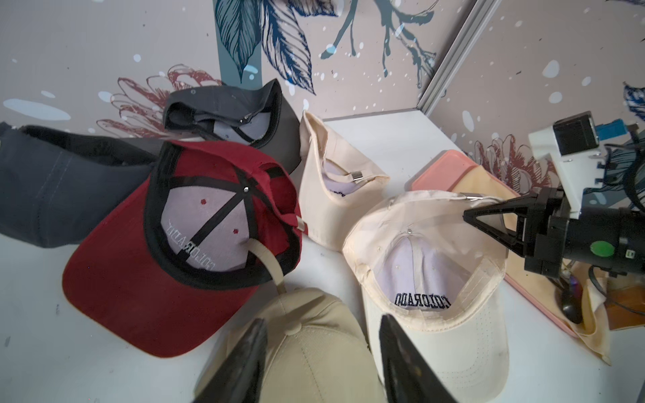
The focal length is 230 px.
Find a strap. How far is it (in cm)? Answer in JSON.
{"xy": [256, 248], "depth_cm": 31.4}
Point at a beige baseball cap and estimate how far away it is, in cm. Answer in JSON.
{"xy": [428, 266], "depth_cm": 37.1}
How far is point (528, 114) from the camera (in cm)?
58.1
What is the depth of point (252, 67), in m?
0.477
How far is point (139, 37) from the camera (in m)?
0.361
